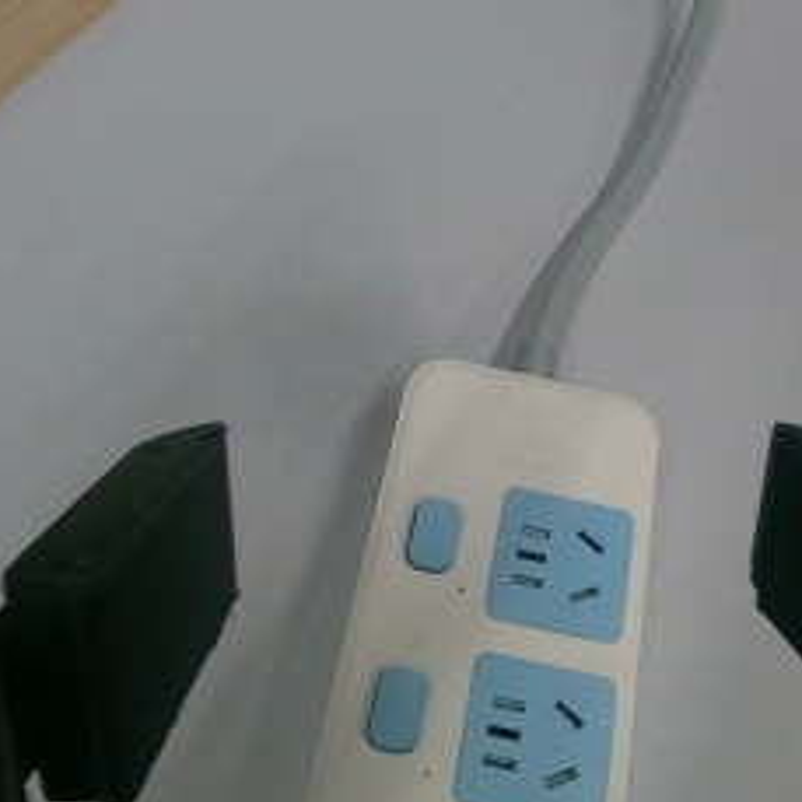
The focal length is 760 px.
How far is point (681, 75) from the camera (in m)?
0.29
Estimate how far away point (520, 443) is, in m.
0.20
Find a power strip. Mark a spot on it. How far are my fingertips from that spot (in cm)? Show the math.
Where the fingertips would meet: pixel (492, 471), depth ≈ 11.4 cm
Power strip: pixel (474, 744), depth ≈ 17.4 cm
Forward = object depth - fingertip depth = 17.4 - 11.4 = 6.0 cm
Right of the fingertips ≈ 0.1 cm
Down from the fingertips ≈ 6.7 cm
Straight-line distance = √(forward² + right² + down²) = √(6.0² + 0.1² + 6.7²) = 9.0 cm
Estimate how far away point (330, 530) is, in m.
0.22
